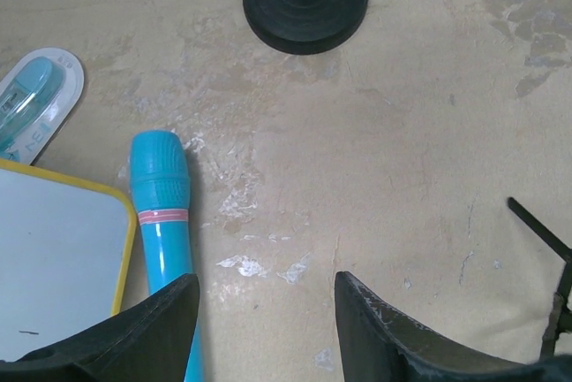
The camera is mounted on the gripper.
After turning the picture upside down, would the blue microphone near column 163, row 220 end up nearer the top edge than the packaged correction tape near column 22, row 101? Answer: Yes
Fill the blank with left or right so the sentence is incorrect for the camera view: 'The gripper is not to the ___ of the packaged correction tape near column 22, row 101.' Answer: Right
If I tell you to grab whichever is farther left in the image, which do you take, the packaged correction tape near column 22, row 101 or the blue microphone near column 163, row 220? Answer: The packaged correction tape
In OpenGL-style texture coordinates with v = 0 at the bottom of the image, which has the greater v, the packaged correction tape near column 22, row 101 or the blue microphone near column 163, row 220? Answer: The packaged correction tape
